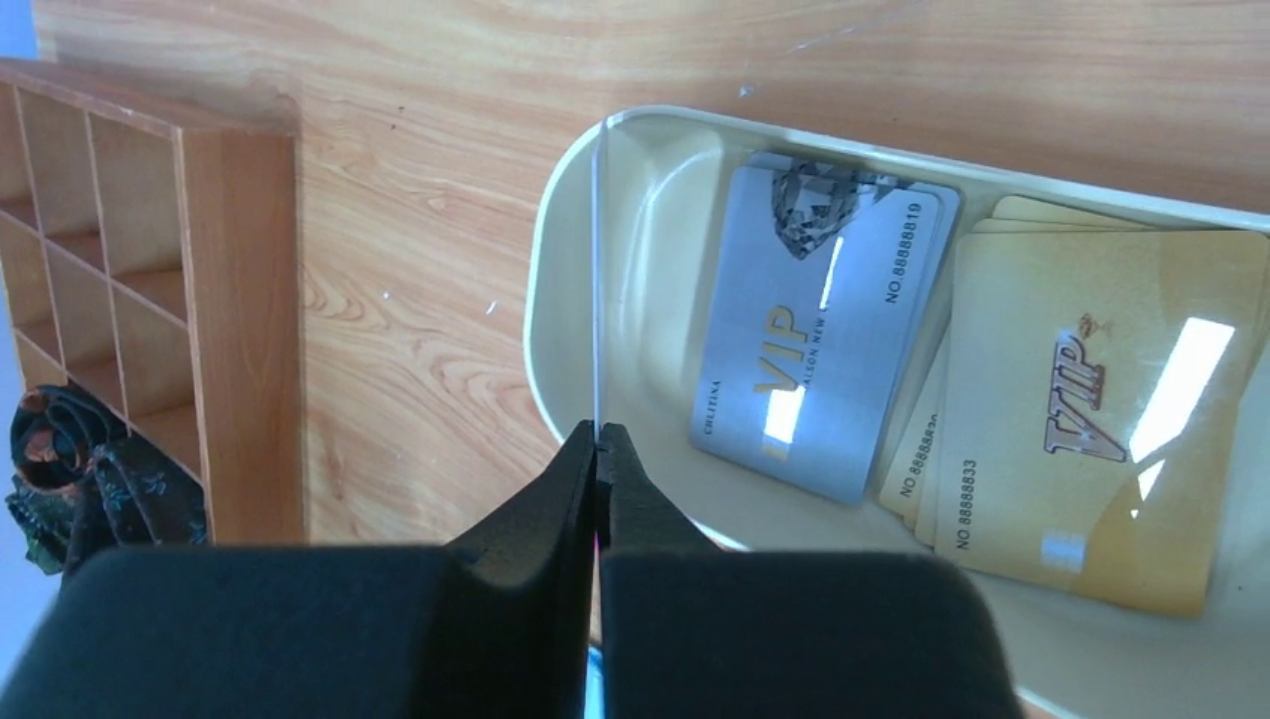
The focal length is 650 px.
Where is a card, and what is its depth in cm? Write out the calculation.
Position in the image: (1104, 337)
Edges: (1076, 592), (1114, 237)
Span in pixels = √((1114 − 1076)² + (592 − 237)²) = 357 px
Real span ≈ 8.4 cm
Distance = focal length × real span ÷ span in pixels = 650 × 8.4 ÷ 357 = 15.3 cm
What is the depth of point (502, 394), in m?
0.261
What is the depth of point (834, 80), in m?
0.167
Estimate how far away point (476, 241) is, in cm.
24.9
